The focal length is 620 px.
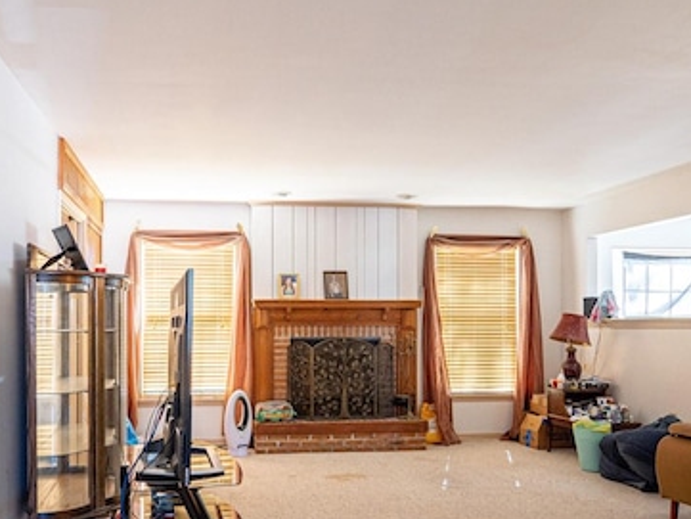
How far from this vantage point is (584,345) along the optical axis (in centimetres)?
608

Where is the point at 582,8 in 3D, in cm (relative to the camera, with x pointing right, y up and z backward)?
(85, 91, -245)

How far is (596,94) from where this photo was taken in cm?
338

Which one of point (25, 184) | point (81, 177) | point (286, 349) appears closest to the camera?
point (25, 184)

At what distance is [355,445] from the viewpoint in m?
5.56

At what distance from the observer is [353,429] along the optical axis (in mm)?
5590

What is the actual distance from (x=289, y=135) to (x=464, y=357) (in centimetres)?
349

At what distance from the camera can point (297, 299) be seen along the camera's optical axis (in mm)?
5835

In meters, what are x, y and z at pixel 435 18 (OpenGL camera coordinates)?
(0.33, 0.90, -2.47)

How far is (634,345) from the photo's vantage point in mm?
5663

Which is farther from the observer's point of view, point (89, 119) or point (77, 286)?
point (89, 119)

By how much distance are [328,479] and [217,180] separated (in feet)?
8.34

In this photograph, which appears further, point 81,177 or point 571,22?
point 81,177

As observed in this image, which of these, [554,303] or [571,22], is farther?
[554,303]

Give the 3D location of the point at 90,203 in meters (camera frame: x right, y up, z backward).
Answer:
(-2.05, 0.44, -4.79)

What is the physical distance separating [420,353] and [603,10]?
427cm

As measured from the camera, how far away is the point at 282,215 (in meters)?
6.06

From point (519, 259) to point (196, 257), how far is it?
3315 millimetres

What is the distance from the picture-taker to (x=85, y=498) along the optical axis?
2820 mm

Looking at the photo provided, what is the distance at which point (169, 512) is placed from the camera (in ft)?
8.91

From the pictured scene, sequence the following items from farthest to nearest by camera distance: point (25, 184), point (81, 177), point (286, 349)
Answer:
point (286, 349) → point (81, 177) → point (25, 184)

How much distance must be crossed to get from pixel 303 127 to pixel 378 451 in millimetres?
3192

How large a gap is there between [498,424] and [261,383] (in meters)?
2.54
